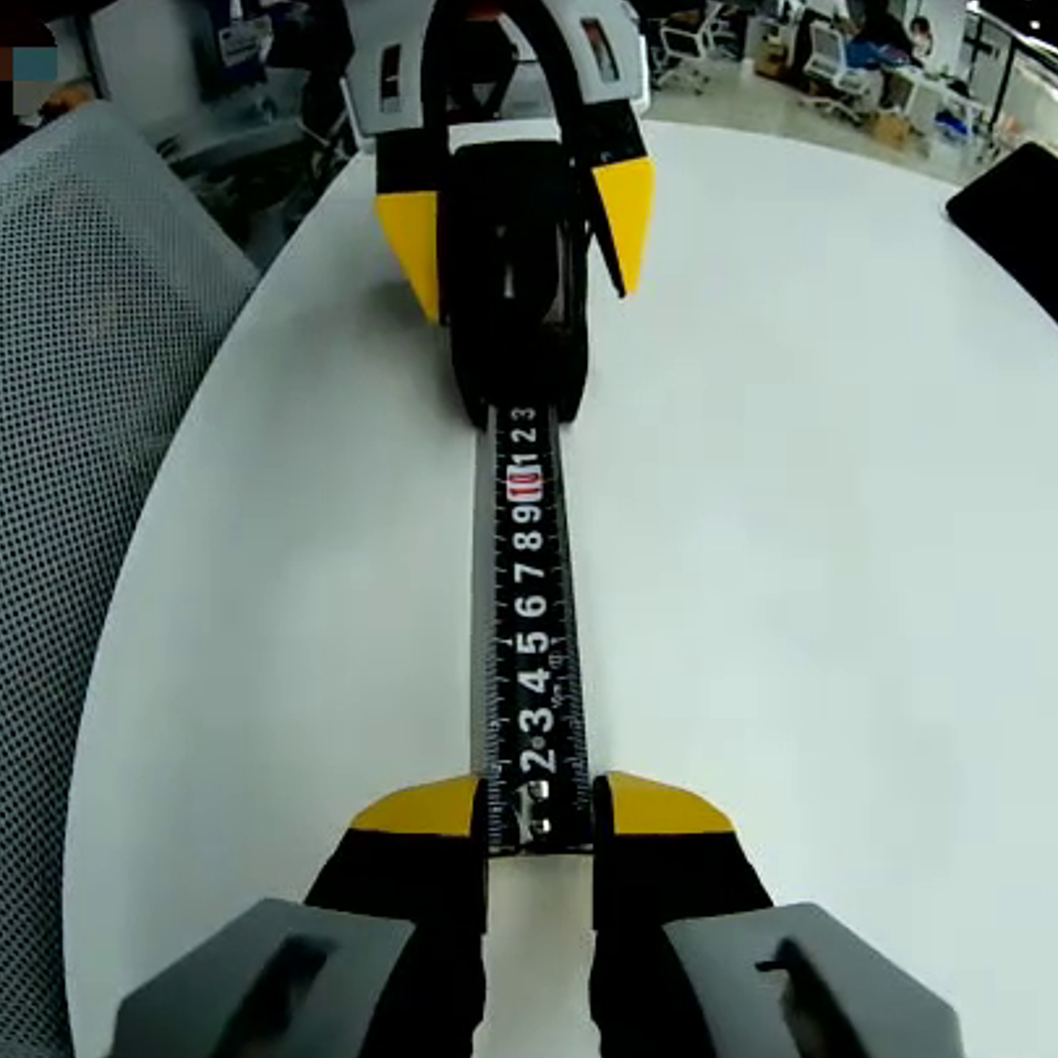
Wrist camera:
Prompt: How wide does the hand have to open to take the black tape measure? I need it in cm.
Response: 2.1 cm.

